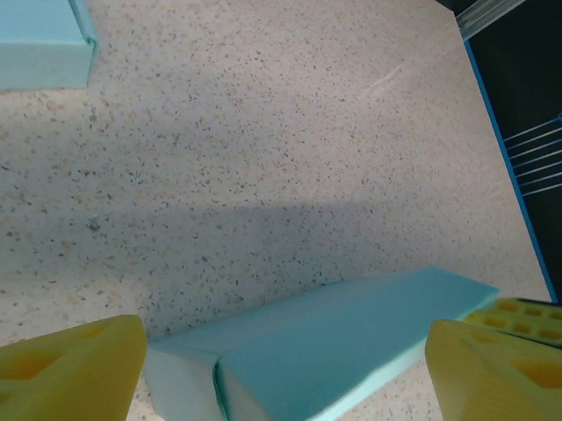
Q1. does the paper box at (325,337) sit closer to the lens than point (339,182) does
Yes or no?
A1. Yes

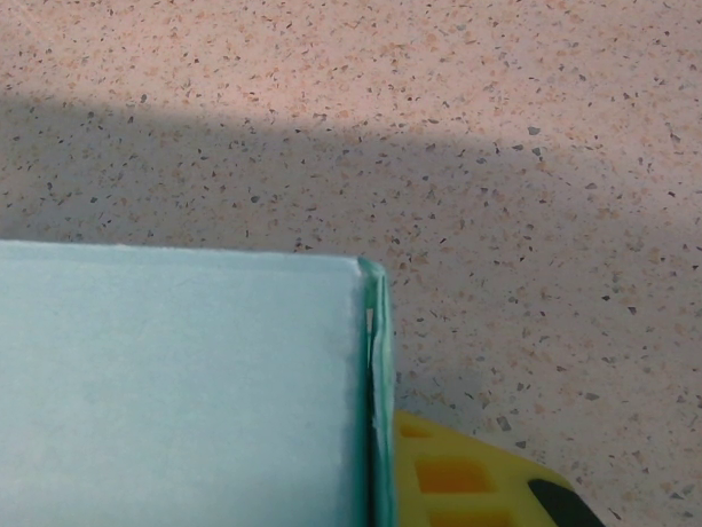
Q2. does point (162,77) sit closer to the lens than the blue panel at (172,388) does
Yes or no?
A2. No

